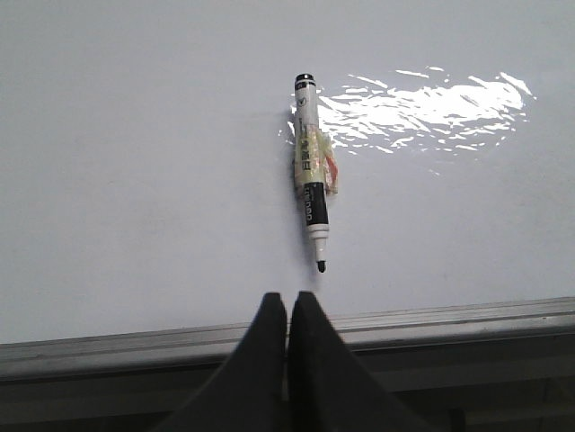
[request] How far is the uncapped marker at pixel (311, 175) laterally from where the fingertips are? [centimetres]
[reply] Right by 1.8 centimetres.
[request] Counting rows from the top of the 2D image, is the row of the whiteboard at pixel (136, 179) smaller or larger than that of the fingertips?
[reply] Smaller.
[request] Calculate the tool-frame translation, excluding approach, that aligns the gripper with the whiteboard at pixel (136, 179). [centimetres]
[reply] Left by 10.3 centimetres, then down by 2.5 centimetres.
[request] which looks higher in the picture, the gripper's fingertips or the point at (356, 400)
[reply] The gripper's fingertips.
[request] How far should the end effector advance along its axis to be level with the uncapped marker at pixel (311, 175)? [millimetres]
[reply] 177 millimetres.
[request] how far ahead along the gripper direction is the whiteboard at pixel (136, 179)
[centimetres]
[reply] 20.0 centimetres.
